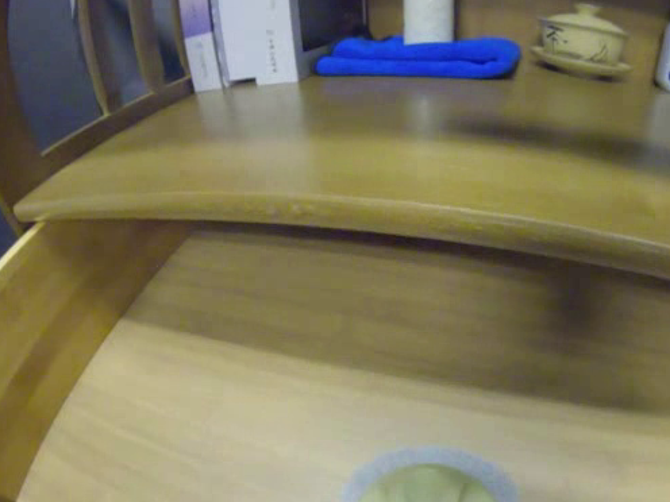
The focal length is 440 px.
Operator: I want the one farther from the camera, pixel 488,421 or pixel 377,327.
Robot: pixel 377,327
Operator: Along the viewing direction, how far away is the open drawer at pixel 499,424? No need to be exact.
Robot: about 162 millimetres
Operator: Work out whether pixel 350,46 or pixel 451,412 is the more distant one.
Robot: pixel 350,46
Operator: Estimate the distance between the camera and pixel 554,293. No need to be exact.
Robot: about 219 millimetres
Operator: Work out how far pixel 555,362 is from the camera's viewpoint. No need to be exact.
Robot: about 182 millimetres
